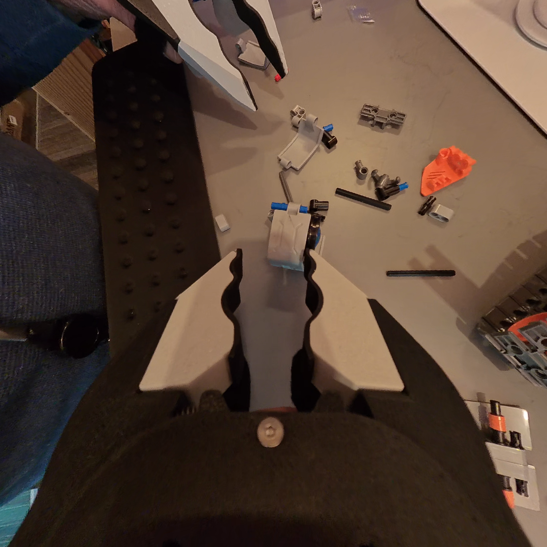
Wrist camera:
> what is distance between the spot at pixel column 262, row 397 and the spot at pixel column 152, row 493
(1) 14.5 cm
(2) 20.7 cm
1
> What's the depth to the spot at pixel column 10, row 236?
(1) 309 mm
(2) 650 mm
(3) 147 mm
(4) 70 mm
3
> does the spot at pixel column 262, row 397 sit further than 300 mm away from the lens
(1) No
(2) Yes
1
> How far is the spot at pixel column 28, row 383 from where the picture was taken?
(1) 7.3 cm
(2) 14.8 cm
2
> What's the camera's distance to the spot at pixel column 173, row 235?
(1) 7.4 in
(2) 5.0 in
1
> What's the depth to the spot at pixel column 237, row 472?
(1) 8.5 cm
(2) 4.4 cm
2
